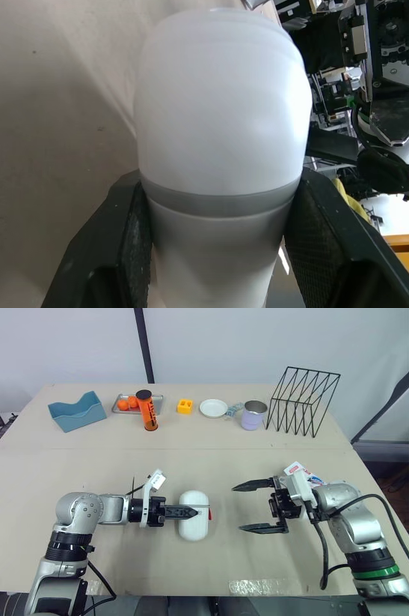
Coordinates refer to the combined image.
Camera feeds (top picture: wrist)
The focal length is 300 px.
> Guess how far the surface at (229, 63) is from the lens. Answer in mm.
66 mm
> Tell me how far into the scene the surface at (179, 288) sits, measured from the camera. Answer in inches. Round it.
3 in
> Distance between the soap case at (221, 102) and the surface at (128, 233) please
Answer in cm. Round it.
4 cm
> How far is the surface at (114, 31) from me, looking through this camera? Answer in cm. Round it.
13 cm
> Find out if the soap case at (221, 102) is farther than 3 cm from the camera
yes
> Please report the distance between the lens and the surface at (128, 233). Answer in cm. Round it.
6 cm
